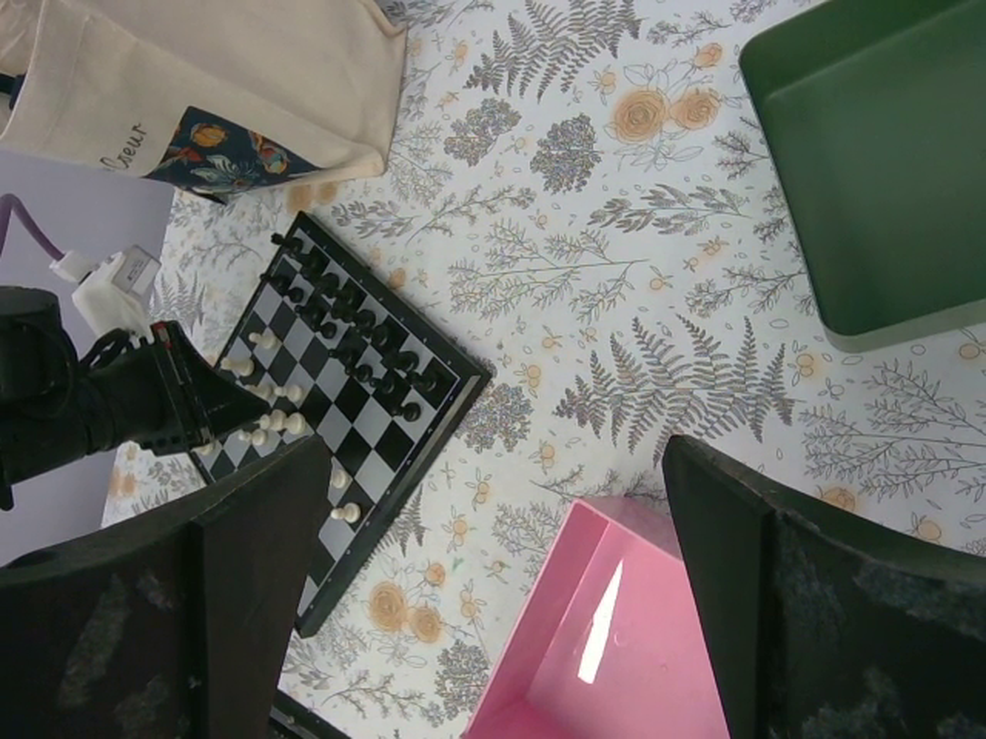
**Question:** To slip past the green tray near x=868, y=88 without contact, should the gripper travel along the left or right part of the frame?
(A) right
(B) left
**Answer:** B

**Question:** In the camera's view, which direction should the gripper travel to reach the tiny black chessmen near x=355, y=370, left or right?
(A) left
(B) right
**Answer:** A

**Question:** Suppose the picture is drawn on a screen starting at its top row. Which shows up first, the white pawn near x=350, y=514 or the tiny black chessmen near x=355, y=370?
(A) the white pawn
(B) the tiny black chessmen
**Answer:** B

